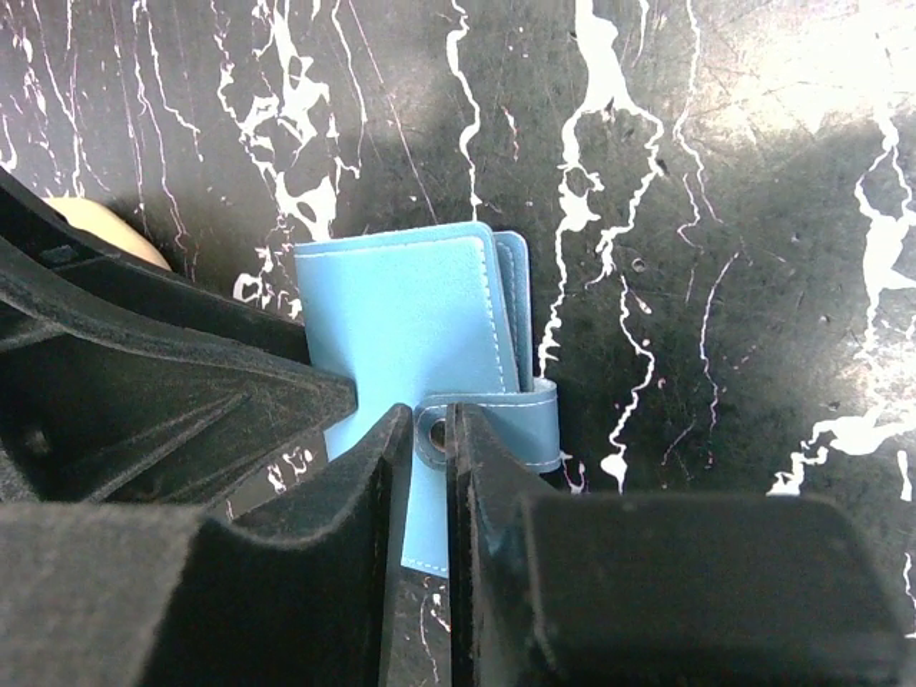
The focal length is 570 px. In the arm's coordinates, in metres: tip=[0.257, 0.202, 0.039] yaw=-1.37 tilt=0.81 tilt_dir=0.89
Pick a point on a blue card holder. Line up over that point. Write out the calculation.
Blue card holder: at (418, 314)
Where the gripper would land: (443, 403)
Offset right in the picture ≈ -0.008 m
Offset up in the picture ≈ 0.024 m
Picture right, in the arm's axes = (cos(yaw), sin(yaw)) = (cos(-1.37), sin(-1.37)) = (0.199, -0.980)
Picture up, in the arm's axes = (-sin(yaw), cos(yaw)) = (0.980, 0.199)
Move = offset right × picture right + offset up × picture up = -0.008 × (0.199, -0.980) + 0.024 × (0.980, 0.199) = (0.022, 0.013) m
Target = tip + move = (0.257, 0.202) + (0.022, 0.013) = (0.279, 0.215) m
Length of the move = √(0.022² + 0.013²) = 0.026 m
Lined up before moving (within 0.02 m)? 0.026 ≥ 0.02, so no
